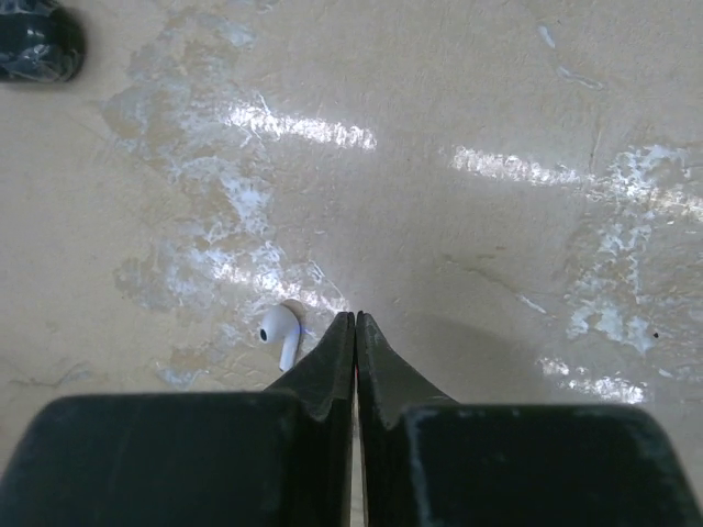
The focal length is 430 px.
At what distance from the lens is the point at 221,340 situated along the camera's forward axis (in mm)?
212

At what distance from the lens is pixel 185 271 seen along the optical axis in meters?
0.21

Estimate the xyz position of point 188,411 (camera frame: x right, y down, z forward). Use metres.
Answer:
(-0.013, 0.011, 0.033)

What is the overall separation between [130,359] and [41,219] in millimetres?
93

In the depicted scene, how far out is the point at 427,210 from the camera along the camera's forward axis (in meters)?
0.18

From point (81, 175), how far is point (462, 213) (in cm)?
19.6

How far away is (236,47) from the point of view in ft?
0.62

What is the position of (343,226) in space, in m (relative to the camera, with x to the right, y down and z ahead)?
(-0.007, -0.019, 0.187)

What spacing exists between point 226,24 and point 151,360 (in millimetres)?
169

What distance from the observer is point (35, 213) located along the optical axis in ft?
0.77

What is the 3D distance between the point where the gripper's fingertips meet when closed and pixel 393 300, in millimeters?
40

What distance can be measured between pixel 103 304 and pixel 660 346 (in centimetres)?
26.0

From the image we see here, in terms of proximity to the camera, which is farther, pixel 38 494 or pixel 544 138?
pixel 544 138

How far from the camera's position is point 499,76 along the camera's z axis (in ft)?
0.53

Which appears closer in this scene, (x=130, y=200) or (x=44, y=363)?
(x=130, y=200)

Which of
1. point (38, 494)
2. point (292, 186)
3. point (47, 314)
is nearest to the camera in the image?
point (38, 494)

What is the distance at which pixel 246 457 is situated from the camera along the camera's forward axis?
1.22 inches

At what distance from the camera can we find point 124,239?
8.71 inches

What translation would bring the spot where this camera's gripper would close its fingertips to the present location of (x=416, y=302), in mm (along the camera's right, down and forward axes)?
(25, -4, 33)

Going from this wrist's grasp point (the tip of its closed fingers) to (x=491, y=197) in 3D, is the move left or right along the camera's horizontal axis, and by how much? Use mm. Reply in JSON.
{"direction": "right", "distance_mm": 53}

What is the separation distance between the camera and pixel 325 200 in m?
0.19

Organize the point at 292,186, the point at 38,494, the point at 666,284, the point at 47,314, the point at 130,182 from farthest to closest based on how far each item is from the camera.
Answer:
the point at 47,314 > the point at 130,182 > the point at 292,186 > the point at 666,284 > the point at 38,494

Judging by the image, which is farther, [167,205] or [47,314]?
[47,314]

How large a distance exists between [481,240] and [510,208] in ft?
0.05

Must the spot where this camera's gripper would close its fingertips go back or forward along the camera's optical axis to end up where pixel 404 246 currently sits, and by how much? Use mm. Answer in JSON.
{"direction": "forward", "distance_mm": 31}

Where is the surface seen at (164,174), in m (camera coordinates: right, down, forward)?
(-0.095, -0.047, 0.209)

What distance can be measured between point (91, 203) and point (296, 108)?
12.4 centimetres
